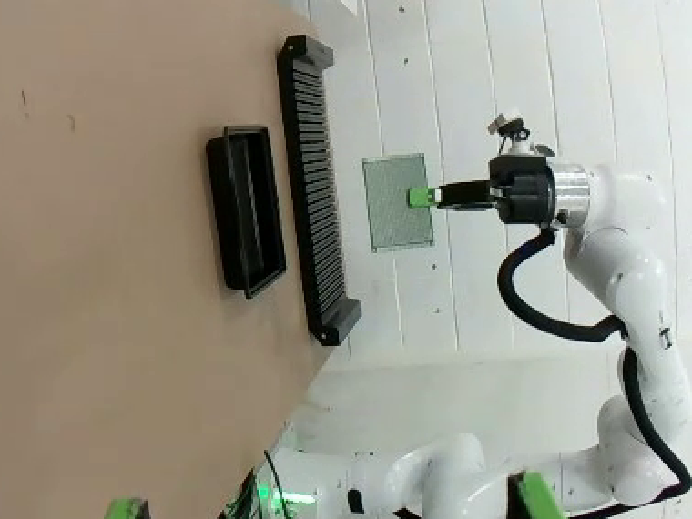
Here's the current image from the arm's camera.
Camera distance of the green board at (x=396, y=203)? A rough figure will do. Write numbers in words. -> eighty-one centimetres
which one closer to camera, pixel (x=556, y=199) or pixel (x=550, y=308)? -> pixel (x=556, y=199)
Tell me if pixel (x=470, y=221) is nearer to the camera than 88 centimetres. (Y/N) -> N
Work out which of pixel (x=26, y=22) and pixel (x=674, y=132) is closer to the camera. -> pixel (x=26, y=22)
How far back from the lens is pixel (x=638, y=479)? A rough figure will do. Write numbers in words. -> eighty-eight centimetres
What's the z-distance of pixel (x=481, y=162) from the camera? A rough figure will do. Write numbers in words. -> two hundred four centimetres
